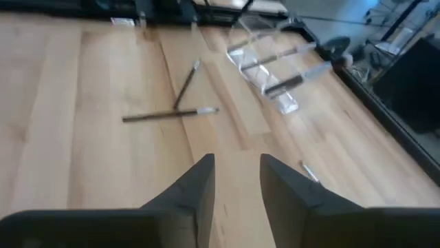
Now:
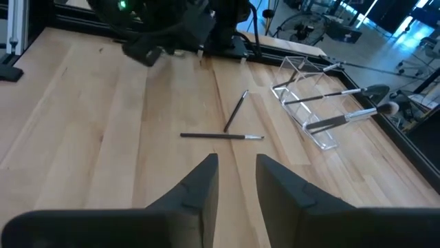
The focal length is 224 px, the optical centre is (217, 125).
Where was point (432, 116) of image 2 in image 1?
[397, 62]
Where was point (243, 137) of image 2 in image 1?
[195, 112]
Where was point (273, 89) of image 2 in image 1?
[229, 54]
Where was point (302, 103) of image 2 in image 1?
[260, 66]
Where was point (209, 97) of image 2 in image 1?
[155, 72]
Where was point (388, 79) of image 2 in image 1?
[356, 30]
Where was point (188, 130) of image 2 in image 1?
[131, 112]
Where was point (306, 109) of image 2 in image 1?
[265, 71]
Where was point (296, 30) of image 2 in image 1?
out of view
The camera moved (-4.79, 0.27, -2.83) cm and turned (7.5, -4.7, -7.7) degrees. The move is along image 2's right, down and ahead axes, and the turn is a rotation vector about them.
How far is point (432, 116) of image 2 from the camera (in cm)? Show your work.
In image 1: (397, 62)
Lens distortion: small
Without the rotation = (397, 62) rotated by (-7.5, 4.7, 7.7) degrees = (430, 116)
Shift in x = 430 - 432 = -2 px, too small to triangulate
Depth by eye ~ 183.3 cm
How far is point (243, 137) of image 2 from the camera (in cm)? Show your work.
In image 1: (195, 112)
Lens distortion: small
Without the rotation = (195, 112) rotated by (-7.5, 4.7, 7.7) degrees = (213, 140)
Shift in x = 213 - 243 = -30 px
Pixels from centre = 213 - 217 = -4 px
Depth = (focal length * move right - pixels from centre * move ahead) / shift = (224 * (-4.79) - (-4) * (-2.83)) / (-30) = (-1072.96 - 11.32) / (-30) = -1084.28 / (-30) = 36.1 cm
